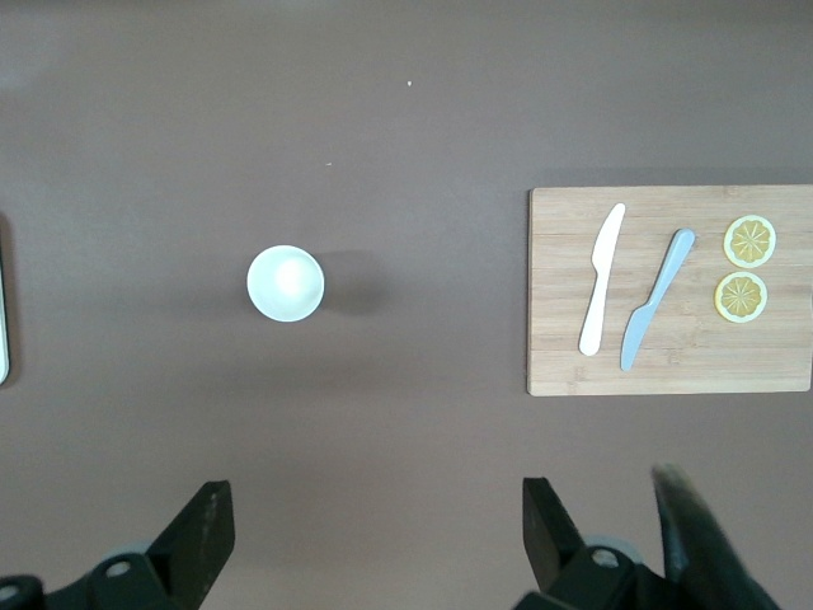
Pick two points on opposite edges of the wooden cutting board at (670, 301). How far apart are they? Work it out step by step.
Actual size ≈ 23.5 cm
Opposite edges: (670, 187), (670, 393)
Size in pixels = 393 − 187 = 206 px
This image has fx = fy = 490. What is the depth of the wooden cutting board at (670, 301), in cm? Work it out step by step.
Depth = focal length × actual size / size in pixels = 490 × 23.5 / 206 = 55.9 cm
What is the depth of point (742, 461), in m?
0.59
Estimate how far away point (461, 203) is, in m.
0.56
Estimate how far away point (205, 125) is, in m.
0.55
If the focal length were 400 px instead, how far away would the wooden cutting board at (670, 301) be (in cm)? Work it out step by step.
Depth = focal length × actual size / size in pixels = 400 × 23.5 / 206 = 45.6 cm
